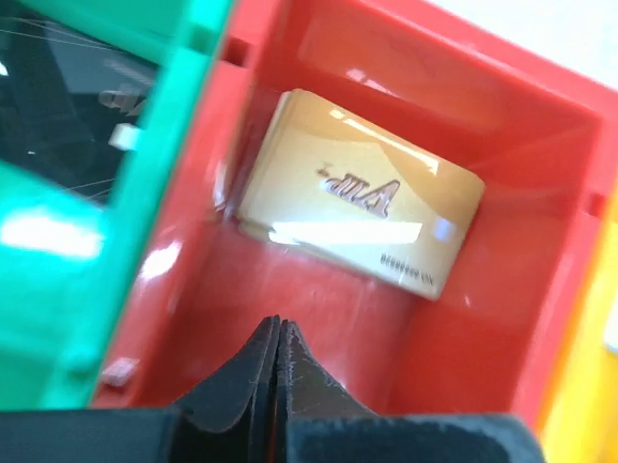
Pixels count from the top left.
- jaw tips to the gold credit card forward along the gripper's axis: 1.9 in
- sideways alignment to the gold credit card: right 0.9 in
